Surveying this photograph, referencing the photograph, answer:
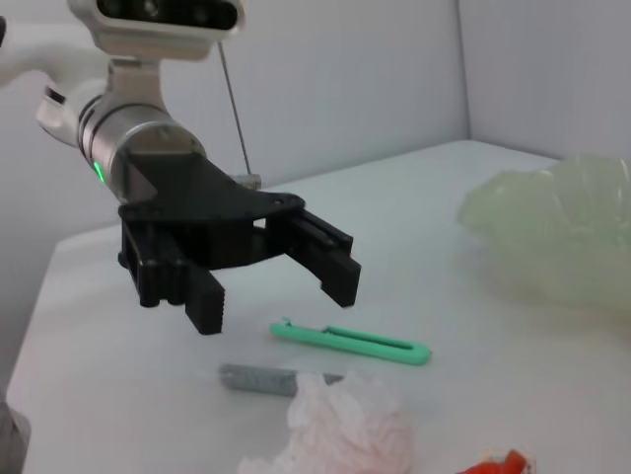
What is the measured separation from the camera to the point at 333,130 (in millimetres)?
868

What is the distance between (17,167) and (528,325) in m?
0.64

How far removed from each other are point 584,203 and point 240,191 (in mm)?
321

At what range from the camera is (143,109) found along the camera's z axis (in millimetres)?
356

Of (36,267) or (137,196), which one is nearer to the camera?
(137,196)

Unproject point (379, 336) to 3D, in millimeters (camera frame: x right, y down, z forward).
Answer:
(37, 64, 392)

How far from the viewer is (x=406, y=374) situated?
1.188ft

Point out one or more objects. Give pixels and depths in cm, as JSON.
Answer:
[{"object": "grey stick", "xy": [257, 377], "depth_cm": 36.3}, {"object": "green art knife", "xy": [350, 341], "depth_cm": 39.2}]

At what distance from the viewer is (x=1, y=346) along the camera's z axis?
804 millimetres

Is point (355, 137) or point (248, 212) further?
point (355, 137)

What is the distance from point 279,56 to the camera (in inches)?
32.02

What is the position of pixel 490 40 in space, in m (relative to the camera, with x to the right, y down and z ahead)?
(0.223, -0.262, 0.801)

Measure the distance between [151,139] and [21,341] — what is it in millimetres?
600

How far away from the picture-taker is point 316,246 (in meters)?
0.29

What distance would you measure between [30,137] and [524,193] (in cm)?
58.9

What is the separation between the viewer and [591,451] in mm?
279

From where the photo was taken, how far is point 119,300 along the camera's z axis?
54.6 centimetres

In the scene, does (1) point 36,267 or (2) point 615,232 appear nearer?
(2) point 615,232
